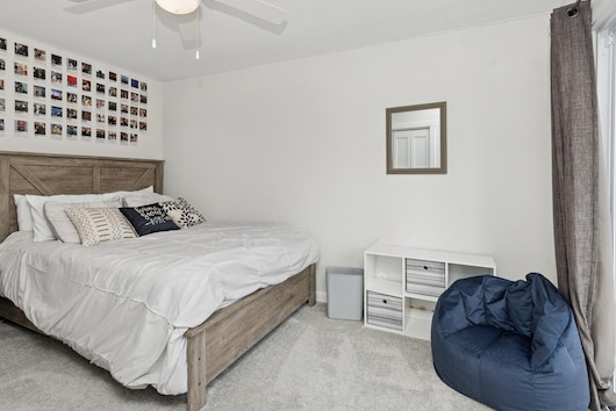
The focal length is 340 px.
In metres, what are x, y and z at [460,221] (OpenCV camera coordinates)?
(1.22, 0.12, 2.76)

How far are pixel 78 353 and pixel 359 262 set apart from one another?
87.9 inches

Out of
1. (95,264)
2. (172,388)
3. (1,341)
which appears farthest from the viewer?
(1,341)

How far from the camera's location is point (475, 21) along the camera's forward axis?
257cm

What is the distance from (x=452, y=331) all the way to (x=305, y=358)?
94 centimetres

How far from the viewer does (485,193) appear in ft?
8.78

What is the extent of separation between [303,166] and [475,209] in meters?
1.55

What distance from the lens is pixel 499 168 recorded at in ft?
8.63

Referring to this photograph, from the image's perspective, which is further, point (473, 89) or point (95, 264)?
point (473, 89)

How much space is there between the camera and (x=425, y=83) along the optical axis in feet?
9.23

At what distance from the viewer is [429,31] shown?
9.00 feet

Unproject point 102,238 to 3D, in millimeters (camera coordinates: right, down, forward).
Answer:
(-1524, 243, 2444)

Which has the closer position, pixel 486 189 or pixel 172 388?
pixel 172 388

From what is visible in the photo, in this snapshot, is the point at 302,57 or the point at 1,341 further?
the point at 302,57

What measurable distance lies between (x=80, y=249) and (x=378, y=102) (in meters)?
2.57

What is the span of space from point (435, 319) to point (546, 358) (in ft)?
1.96

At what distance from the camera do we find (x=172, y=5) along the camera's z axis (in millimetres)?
1694

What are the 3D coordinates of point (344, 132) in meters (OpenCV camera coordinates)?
(0.34, -0.68, 3.12)

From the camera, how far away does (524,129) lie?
255cm

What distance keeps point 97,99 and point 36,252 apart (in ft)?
5.92

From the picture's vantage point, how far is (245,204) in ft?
11.9

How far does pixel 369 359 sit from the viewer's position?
2264 millimetres

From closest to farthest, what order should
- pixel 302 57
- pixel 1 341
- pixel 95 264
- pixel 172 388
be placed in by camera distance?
pixel 172 388 → pixel 95 264 → pixel 1 341 → pixel 302 57
